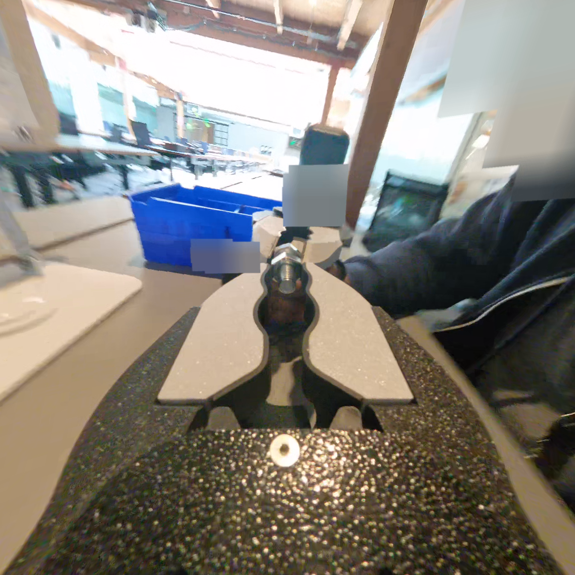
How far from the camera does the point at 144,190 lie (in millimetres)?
387

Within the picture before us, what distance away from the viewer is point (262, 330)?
0.274 ft

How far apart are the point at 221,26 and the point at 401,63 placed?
5.374 meters

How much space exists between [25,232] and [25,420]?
1.318 feet

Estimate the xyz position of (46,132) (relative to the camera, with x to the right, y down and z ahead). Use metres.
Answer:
(-0.283, -0.183, 0.284)

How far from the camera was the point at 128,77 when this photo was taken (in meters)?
4.948

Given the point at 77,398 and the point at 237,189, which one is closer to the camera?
the point at 77,398

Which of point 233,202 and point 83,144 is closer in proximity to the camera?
point 233,202

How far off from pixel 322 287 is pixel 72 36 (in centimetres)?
760.2

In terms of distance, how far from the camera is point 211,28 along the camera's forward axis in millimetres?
4716

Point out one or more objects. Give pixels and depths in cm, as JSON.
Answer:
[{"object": "nut", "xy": [286, 253], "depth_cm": 13.7}]

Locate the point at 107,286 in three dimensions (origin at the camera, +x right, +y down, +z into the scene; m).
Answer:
(-0.229, -0.002, 0.308)

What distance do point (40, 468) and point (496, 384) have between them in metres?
0.404

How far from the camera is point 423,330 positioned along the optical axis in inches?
13.90

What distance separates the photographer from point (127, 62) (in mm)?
4834

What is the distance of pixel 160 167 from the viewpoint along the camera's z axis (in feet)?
12.671

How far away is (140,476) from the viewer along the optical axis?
0.148 feet

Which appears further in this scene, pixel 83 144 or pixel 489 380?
pixel 83 144
